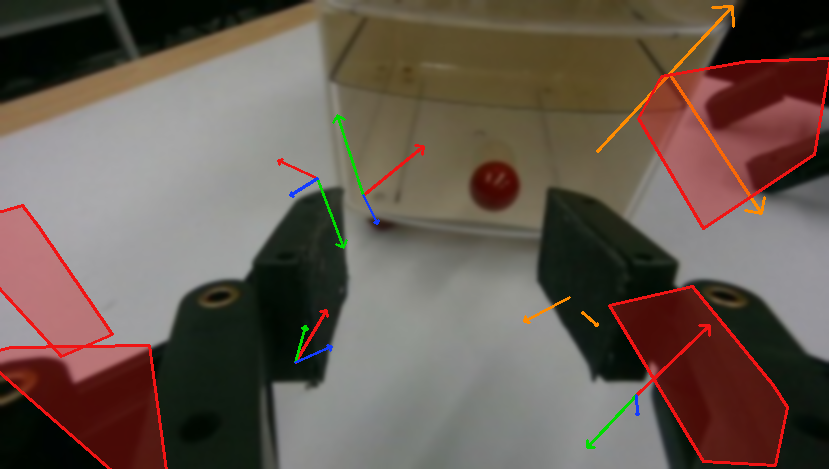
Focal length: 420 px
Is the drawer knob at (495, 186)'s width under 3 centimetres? Yes
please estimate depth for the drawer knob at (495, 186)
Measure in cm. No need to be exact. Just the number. 15
